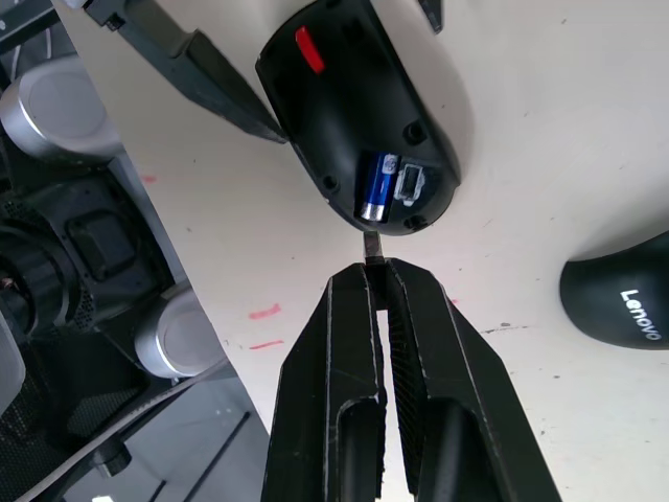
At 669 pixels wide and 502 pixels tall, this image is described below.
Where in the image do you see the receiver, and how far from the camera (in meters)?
(373, 244), 0.124 meters

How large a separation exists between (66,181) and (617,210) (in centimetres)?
42.0

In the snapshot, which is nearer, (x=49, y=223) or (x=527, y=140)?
(x=527, y=140)

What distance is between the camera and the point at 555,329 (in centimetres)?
20.2

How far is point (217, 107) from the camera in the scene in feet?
0.505

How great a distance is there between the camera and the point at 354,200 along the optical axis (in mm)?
179

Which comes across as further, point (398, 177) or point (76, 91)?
point (76, 91)

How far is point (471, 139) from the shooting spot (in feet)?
0.590

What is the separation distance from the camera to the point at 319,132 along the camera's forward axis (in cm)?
17.3

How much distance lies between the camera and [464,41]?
0.167m

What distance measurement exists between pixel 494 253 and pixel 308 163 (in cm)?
9.7

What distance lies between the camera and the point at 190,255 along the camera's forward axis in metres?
0.228

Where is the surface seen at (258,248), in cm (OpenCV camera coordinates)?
(-4.0, 0.0, 21.8)

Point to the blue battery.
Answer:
(376, 187)

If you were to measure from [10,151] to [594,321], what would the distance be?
466 mm

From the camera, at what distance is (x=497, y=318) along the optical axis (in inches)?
8.08

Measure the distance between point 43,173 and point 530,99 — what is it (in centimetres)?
39.9

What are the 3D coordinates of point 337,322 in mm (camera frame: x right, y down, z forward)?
(0, 13, 71)

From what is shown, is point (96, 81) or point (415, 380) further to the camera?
point (96, 81)
